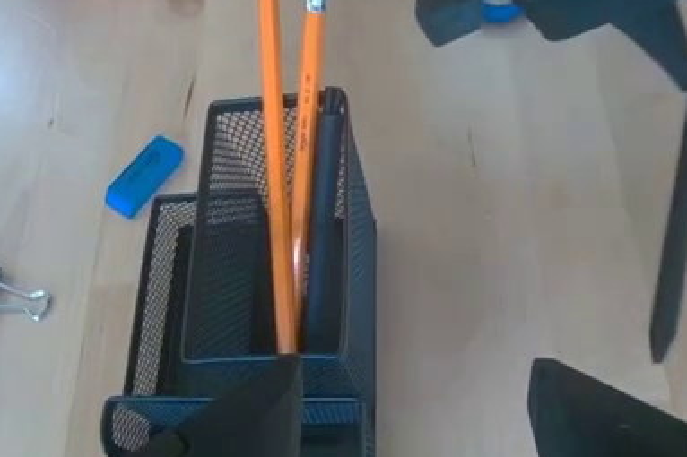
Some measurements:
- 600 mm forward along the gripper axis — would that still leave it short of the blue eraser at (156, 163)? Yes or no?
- no
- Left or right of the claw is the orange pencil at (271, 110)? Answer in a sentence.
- To line up with the orange pencil at (271, 110), the gripper must shift left.
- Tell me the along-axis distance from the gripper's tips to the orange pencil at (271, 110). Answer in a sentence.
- The forward distance from the fingertips along the tool axis to the orange pencil at (271, 110) is 129 mm.
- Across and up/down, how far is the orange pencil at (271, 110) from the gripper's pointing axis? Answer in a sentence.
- In the gripper's frame, pointing the fingers straight at the orange pencil at (271, 110) calls for a shift of 45 mm to the left and 45 mm up.
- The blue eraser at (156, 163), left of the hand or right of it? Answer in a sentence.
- For alignment with the blue eraser at (156, 163), the direction of travel is left.
